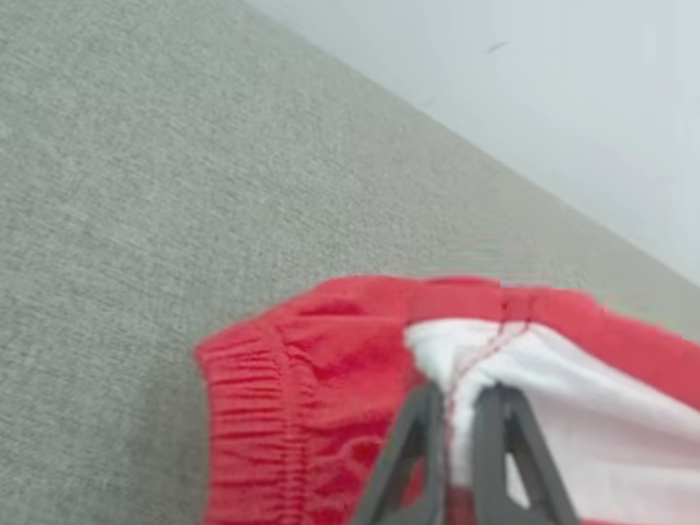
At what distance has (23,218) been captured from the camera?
20.5 centimetres

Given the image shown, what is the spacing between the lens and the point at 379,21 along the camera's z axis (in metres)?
0.555

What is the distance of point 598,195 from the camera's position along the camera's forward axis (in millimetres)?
636

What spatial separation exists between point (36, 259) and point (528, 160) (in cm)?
47.5

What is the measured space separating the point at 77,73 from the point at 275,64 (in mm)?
102

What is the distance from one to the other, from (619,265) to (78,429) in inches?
12.96

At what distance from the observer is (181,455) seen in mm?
185

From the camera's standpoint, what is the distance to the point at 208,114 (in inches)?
11.05

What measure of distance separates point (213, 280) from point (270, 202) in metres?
0.047

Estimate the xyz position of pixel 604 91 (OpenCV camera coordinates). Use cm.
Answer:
(18.7, -12.4, 58.0)

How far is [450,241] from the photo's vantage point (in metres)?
0.318

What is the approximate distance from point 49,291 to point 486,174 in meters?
0.250

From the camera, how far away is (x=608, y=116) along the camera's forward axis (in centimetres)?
59.3

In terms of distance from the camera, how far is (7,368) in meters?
0.177

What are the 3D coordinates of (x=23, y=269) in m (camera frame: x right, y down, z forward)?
(-0.075, 0.002, 0.195)

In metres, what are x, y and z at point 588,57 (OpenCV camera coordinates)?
(0.169, -0.144, 0.566)

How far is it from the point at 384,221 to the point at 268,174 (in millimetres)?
47

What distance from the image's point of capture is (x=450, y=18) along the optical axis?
0.552 m

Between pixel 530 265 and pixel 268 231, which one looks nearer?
pixel 268 231
